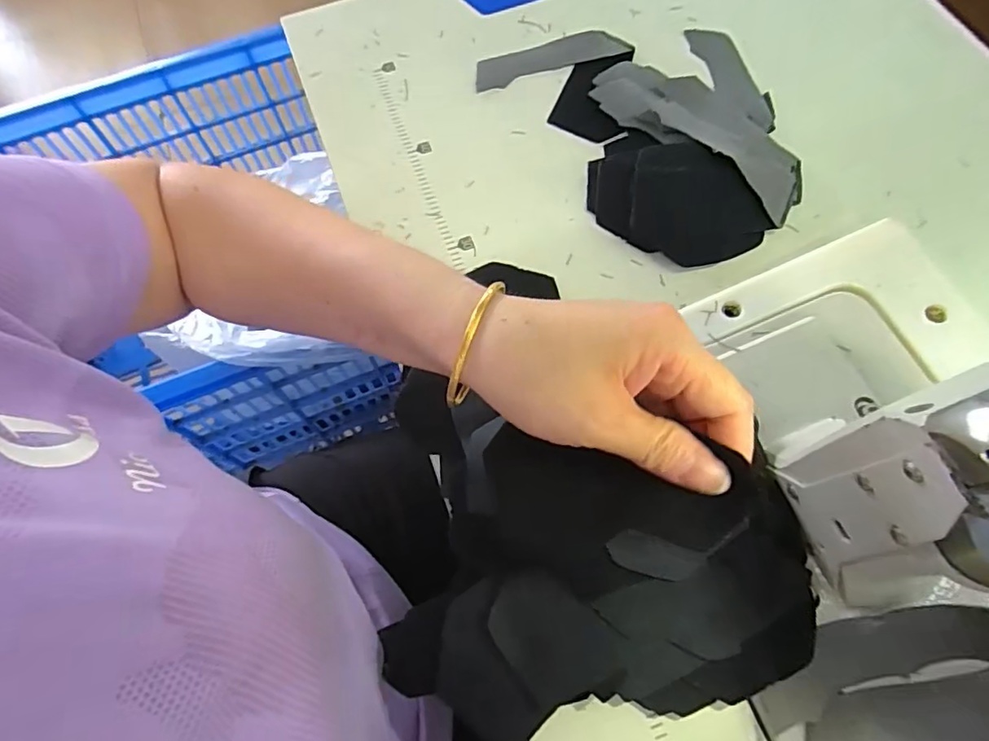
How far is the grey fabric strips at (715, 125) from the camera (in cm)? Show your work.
Edges: (601, 73), (799, 202)
Actual size ≈ 18.4 cm
Size in pixels = √((799 − 601)² + (202 − 73)²) = 236 px
Focal length ≈ 570 px
Distance = focal length × actual size / size in pixels = 570 × 18.4 / 236 = 44.4 cm
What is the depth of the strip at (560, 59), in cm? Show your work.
Edges: (475, 88), (632, 45)
Actual size ≈ 13.8 cm
Size in pixels = √((632 − 475)² + (88 − 45)²) = 163 px
Distance = focal length × actual size / size in pixels = 570 × 13.8 / 163 = 48.3 cm
